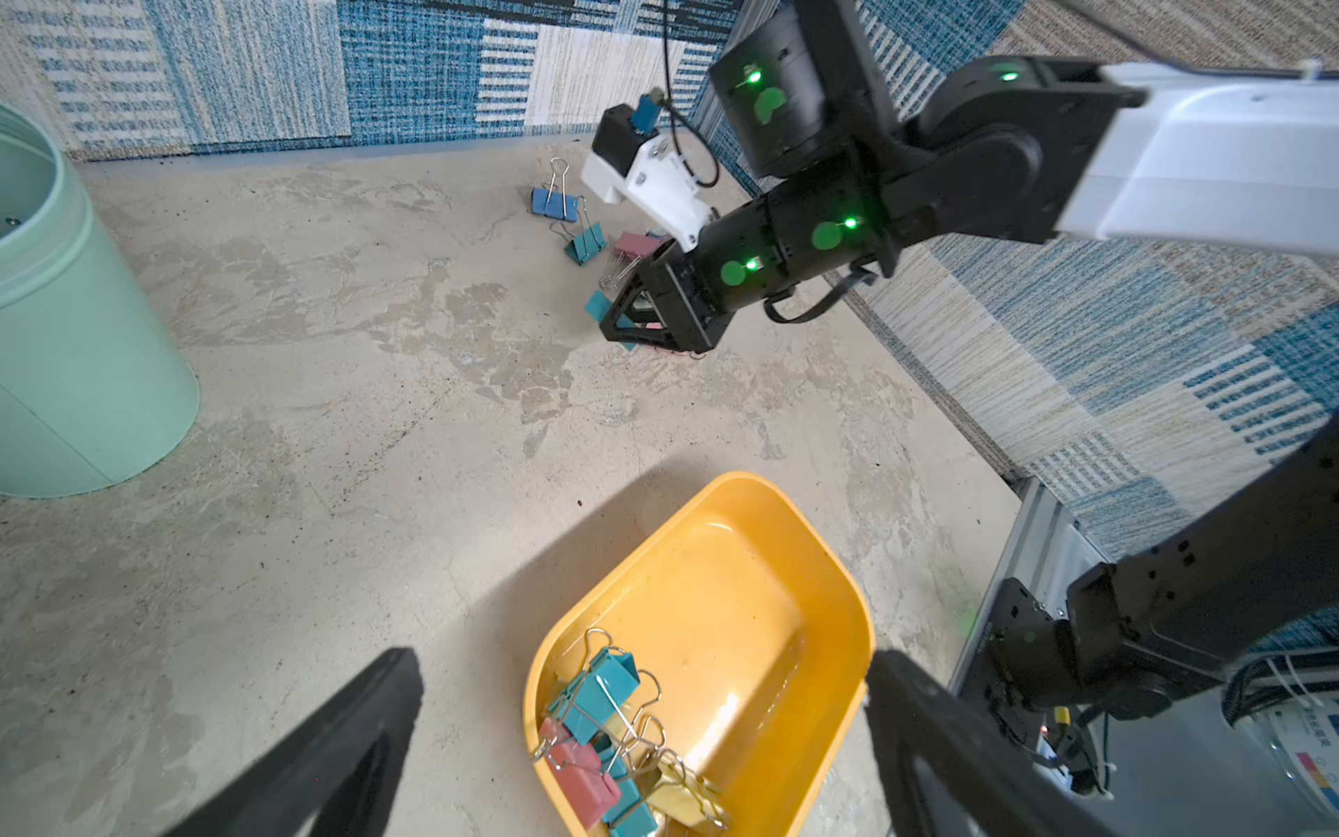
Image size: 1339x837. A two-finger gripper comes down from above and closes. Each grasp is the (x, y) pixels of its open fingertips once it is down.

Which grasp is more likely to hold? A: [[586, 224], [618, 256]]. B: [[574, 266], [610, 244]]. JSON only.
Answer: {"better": "B", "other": "blocked"}

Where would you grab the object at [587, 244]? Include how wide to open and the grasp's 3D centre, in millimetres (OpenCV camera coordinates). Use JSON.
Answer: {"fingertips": [[572, 234], [604, 264]], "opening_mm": 47, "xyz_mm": [-66, -161, 515]}

